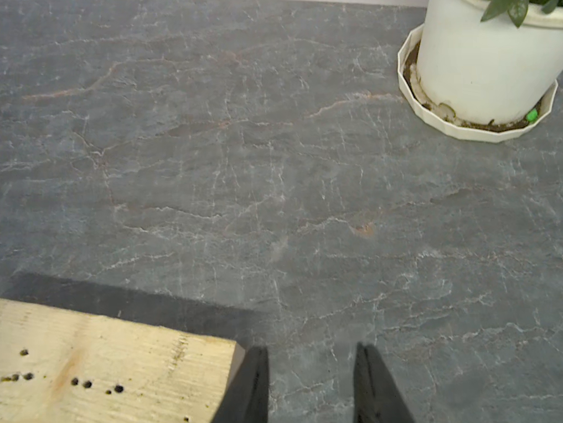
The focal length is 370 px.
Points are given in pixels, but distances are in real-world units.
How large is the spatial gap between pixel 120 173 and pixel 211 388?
0.217 metres

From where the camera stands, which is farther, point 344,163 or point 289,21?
point 289,21

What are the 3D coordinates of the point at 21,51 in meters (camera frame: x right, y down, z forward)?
(-0.322, -0.187, 0.466)

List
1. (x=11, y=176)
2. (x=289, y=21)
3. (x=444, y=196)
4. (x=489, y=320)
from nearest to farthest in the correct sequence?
(x=489, y=320) < (x=444, y=196) < (x=11, y=176) < (x=289, y=21)

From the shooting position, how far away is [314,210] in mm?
346

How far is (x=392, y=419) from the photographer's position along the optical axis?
0.073m

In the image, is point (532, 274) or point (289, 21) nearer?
point (532, 274)

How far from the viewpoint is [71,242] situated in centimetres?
35.1

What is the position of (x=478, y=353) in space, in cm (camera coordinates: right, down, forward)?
(15.0, 9.8, 28.8)

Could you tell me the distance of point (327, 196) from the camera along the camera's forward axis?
1.152 ft

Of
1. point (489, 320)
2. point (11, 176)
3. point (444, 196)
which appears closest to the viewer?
point (489, 320)

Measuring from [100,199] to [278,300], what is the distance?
7.66 inches

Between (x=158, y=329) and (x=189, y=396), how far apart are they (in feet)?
0.152

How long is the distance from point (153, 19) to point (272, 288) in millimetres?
370

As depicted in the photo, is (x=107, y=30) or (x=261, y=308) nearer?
(x=261, y=308)

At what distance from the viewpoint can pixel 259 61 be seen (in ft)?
1.416

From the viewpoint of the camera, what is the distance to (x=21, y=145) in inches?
15.87

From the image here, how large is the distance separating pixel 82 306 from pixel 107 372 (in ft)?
0.269

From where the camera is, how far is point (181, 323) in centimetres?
31.6

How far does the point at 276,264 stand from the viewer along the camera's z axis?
0.329m

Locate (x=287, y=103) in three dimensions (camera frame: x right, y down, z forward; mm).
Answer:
(8, -112, 401)

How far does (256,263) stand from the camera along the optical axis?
331mm

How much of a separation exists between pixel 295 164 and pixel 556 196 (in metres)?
0.247
